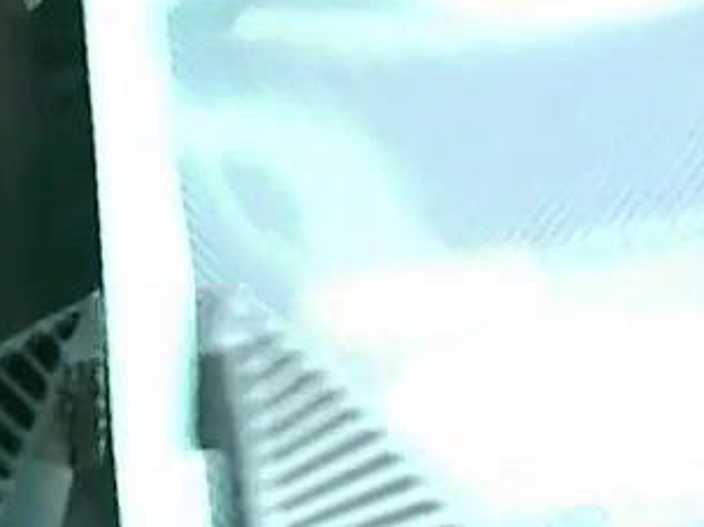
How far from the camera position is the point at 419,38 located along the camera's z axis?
0.537ft

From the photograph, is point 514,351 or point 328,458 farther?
point 514,351

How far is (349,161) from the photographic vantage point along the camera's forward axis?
0.163m

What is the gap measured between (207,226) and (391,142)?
0.031 metres

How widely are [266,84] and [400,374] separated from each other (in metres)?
0.048

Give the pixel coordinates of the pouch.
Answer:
(147, 309)

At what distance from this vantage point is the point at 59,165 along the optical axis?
17.1 cm

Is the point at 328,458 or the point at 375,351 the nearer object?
the point at 328,458

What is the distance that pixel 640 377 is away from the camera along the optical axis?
0.553 ft

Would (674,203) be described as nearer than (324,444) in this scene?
No

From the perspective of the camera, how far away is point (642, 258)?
0.168m

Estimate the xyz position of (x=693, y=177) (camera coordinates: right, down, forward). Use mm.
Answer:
(50, -13, 168)

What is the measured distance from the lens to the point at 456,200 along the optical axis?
165 mm

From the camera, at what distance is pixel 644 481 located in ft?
0.554

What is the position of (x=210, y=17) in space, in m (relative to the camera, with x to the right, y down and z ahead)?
(-0.021, -0.038, 0.160)

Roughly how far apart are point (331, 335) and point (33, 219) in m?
0.053

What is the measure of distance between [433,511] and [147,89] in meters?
0.081

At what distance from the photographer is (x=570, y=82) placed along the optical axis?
166mm
